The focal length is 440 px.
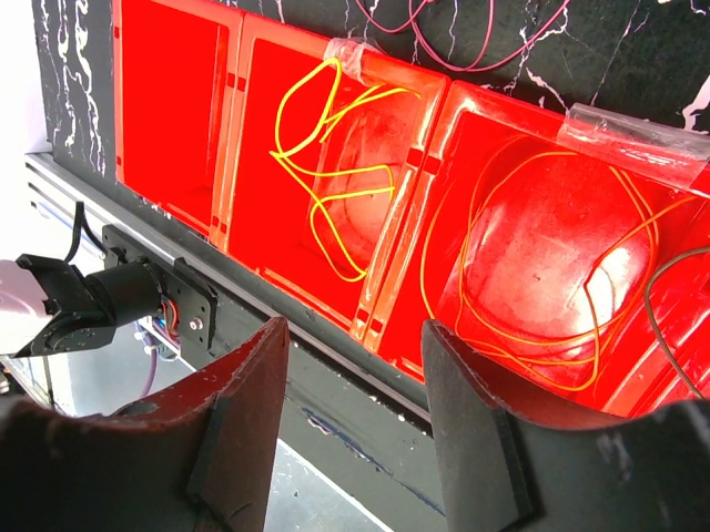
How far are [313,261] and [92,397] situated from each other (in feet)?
1.984

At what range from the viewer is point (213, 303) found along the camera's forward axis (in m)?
0.438

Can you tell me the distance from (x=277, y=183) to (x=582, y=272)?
194 millimetres

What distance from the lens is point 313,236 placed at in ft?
1.106

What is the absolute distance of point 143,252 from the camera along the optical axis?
477 mm

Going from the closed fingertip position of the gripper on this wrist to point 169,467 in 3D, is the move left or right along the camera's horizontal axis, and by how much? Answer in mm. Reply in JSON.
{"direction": "left", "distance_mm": 23}

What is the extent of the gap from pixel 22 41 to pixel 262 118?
1.645ft

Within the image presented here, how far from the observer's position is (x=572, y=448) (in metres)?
0.046

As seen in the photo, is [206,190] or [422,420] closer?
[422,420]

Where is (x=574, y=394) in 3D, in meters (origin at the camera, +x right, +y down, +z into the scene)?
(0.126, 0.072, 0.252)

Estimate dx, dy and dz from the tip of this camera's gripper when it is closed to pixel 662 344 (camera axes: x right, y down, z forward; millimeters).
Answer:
(110, 7, 4)

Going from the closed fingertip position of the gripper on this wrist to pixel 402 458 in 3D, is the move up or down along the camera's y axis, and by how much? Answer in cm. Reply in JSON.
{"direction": "down", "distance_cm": 13.5}

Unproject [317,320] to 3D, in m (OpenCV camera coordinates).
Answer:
(-0.037, 0.045, 0.387)

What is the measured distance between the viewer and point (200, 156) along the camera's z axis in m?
0.378

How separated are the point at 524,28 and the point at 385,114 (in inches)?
3.60

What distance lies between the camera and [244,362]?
0.332 feet

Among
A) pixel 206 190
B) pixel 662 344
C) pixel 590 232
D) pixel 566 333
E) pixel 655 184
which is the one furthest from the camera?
pixel 206 190

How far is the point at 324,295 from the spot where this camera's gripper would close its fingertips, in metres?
0.155

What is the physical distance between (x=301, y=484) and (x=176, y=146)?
0.349 meters

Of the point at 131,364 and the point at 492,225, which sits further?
the point at 131,364

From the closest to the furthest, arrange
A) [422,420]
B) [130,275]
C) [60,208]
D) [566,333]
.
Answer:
[566,333] → [422,420] → [130,275] → [60,208]

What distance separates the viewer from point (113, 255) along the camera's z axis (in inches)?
19.70

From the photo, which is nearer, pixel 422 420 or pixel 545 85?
pixel 545 85

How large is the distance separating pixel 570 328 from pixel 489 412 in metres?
0.202

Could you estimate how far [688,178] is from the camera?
0.138m

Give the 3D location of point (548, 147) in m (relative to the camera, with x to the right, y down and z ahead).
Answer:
(0.099, -0.065, 0.227)

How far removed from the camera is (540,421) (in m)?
0.063
